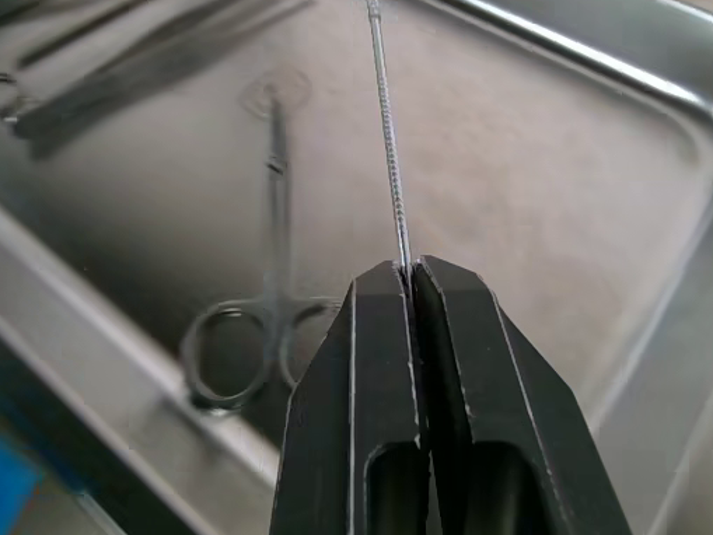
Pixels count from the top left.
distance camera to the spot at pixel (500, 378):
64 millimeters.
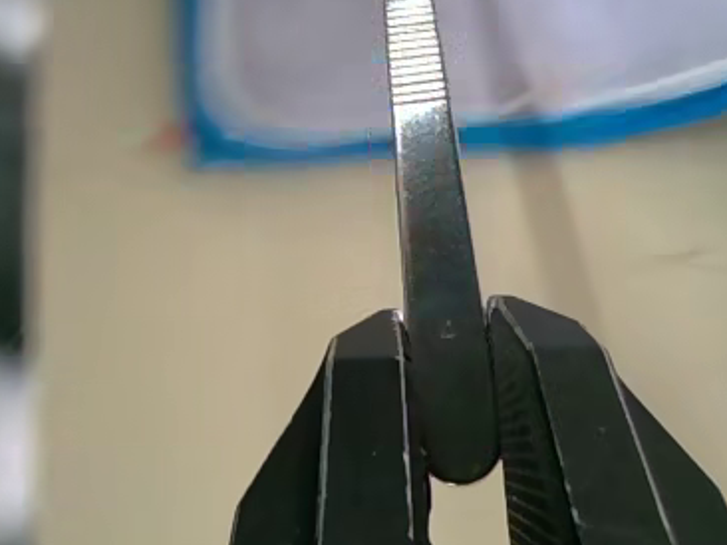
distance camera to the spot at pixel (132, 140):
201 millimeters.
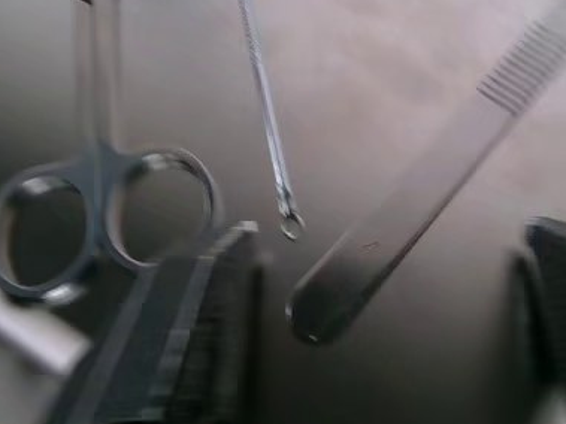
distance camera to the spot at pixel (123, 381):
63 millimeters.
